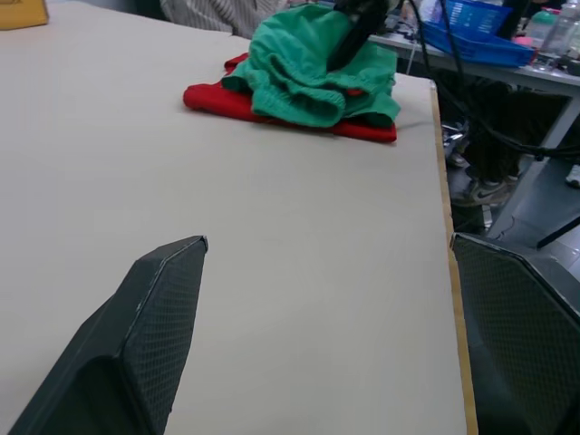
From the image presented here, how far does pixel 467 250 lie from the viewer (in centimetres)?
9.4

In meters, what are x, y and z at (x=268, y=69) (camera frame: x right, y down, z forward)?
(-0.024, -0.163, 0.392)

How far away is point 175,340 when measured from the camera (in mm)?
75

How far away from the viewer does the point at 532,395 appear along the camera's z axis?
0.07 metres

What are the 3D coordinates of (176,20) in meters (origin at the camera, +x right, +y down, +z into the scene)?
(-0.305, -0.527, 0.945)

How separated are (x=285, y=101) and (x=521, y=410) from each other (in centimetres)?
35.6

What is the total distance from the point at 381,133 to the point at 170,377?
0.35m

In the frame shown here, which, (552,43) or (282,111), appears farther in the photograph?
(552,43)

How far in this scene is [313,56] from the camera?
41.6 centimetres

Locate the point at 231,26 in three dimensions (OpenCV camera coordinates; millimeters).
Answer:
(-153, -497, 925)

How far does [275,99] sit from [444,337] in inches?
11.20

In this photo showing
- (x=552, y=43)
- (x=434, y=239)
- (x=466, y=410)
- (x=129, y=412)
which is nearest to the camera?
(x=129, y=412)

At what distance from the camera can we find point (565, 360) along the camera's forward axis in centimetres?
6.0

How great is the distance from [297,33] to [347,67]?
0.07m

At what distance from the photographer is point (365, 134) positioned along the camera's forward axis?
0.38 m

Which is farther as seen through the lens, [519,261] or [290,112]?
[290,112]

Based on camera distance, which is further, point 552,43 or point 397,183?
point 552,43

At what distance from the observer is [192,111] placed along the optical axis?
1.267 feet

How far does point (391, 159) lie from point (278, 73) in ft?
0.51

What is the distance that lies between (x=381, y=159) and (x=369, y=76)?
4.52 inches

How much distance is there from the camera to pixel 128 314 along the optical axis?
0.200 feet

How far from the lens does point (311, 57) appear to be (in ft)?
1.36

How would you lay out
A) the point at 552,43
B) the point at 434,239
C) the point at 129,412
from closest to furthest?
the point at 129,412 → the point at 434,239 → the point at 552,43
